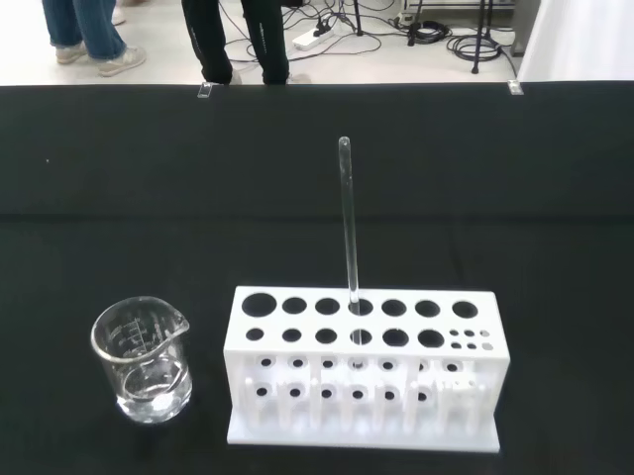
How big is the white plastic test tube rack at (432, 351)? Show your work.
True size ≈ 22.5 cm
Edges: (225, 363), (506, 372)
Apparent size = sqrt((506 - 225)^2 + (372 - 363)^2) = 281 px
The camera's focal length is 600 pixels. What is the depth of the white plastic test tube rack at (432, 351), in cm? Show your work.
Depth = focal length * true size / apparent size = 600 * 22.5 / 281 = 48.0 cm
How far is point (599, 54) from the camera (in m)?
1.559
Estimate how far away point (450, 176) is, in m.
0.803
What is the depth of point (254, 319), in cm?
51.0
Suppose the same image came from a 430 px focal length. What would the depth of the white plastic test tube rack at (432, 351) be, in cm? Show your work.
Depth = focal length * true size / apparent size = 430 * 22.5 / 281 = 34.4 cm
